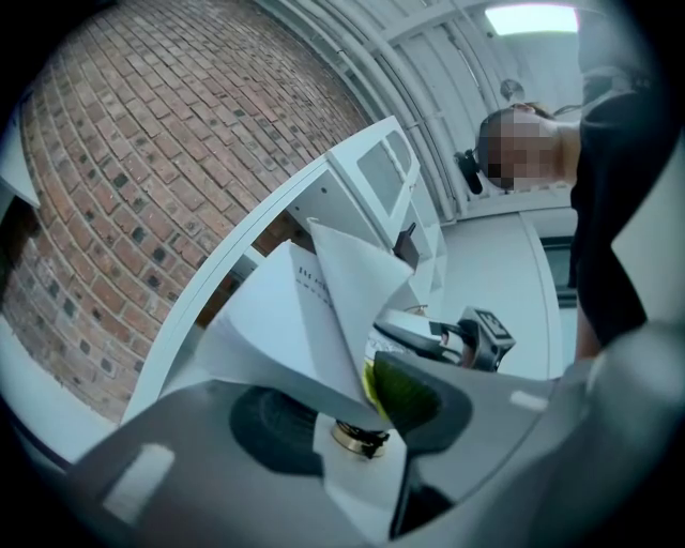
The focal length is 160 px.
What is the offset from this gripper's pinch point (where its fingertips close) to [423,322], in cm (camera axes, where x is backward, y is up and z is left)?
(-6.1, -0.2, -8.1)

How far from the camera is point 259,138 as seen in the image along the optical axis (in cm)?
46.6

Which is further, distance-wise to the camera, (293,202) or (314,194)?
(293,202)

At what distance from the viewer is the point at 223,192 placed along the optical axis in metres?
0.401

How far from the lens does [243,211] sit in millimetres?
452

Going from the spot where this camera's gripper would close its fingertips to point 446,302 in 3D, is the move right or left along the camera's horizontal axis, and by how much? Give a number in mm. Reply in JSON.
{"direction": "right", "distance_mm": 795}

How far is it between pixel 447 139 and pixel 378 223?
1655 millimetres

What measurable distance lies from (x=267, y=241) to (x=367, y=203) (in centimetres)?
35.2

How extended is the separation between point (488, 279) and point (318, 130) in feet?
5.151

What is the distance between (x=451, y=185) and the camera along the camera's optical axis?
1316 millimetres

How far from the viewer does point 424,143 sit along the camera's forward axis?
107.7cm

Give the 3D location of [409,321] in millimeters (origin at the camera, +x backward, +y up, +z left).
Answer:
(-170, -53, -71)

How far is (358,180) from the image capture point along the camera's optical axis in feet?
1.146

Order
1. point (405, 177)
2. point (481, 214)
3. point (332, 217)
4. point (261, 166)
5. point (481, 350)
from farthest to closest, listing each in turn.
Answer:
point (481, 214) → point (405, 177) → point (261, 166) → point (332, 217) → point (481, 350)

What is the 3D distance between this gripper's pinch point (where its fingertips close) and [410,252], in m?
0.479

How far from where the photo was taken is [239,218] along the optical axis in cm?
44.4

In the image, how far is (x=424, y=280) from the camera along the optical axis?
0.774 metres

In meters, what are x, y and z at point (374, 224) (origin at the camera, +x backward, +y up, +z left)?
(-0.412, 0.132, -0.074)

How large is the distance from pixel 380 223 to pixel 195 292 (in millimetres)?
403

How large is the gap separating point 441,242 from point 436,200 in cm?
69.9

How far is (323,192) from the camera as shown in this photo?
14.35 inches

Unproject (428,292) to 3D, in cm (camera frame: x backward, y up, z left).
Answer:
(-72.8, -9.0, -39.9)

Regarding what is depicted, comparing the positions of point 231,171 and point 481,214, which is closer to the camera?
point 231,171

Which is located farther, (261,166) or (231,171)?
(261,166)

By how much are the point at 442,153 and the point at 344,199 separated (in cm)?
141.0

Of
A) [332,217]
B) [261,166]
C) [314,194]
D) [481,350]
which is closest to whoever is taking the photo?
[481,350]

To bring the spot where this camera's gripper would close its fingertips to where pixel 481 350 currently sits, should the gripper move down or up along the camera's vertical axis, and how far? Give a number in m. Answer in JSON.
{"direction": "down", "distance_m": 0.029}
